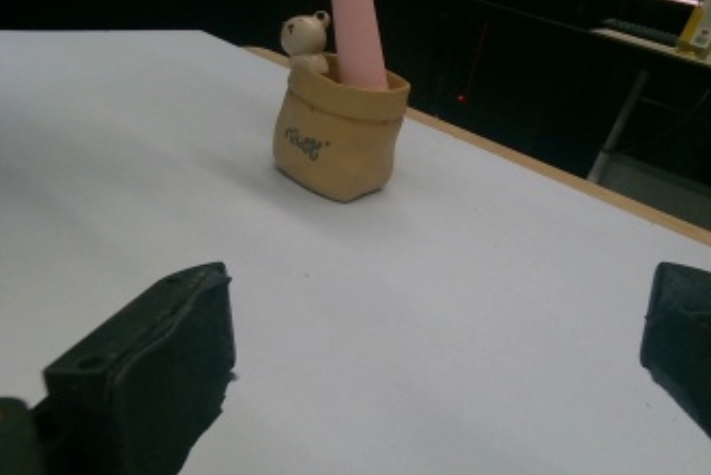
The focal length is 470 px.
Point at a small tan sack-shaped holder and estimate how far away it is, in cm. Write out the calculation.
Position in the image: (340, 119)
Endpoints: (279, 112), (393, 144)
Size in pixels = sqrt((393 - 279)^2 + (144 - 112)^2) = 118 px
Real size: about 7.7 cm
Distance = focal length * real size / size in pixels = 470 * 7.7 / 118 = 30.7 cm
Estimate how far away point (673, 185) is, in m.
1.545
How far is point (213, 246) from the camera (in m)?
0.246
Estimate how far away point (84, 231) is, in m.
0.234
